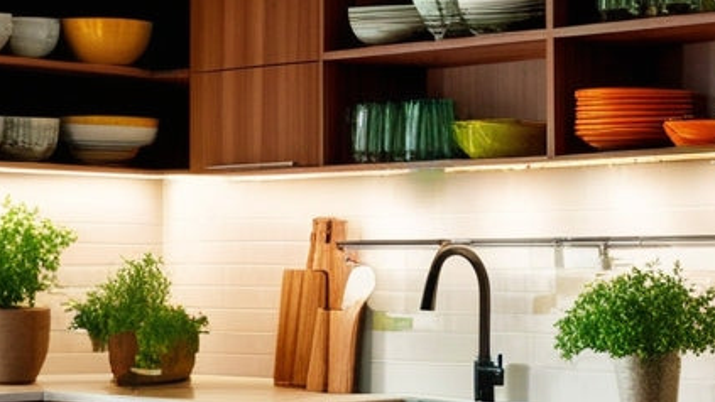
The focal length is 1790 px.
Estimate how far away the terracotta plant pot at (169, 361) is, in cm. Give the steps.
Opposite edges: (107, 358), (194, 365)
True size ~ 26.1 cm
Apparent size = sqrt((194 - 107)**2 + (365 - 358)**2) = 87 px
Distance from the camera = focal length * true size / apparent size = 1790 * 26.1 / 87 = 537.0 cm
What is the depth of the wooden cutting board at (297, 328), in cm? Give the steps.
Opposite edges: (306, 268), (294, 389)
True size ~ 36.5 cm
Apparent size = sqrt((306 - 294)**2 + (389 - 268)**2) = 122 px
Distance from the camera = focal length * true size / apparent size = 1790 * 36.5 / 122 = 535.5 cm
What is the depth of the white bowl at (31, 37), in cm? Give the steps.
Opposite edges: (9, 38), (60, 37)
True size ~ 15.2 cm
Apparent size = sqrt((60 - 9)**2 + (38 - 37)**2) = 51 px
Distance from the camera = focal length * true size / apparent size = 1790 * 15.2 / 51 = 533.5 cm
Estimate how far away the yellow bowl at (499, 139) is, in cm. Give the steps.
Opposite edges: (454, 139), (545, 138)
True size ~ 23.6 cm
Apparent size = sqrt((545 - 454)**2 + (139 - 138)**2) = 91 px
Distance from the camera = focal length * true size / apparent size = 1790 * 23.6 / 91 = 464.2 cm
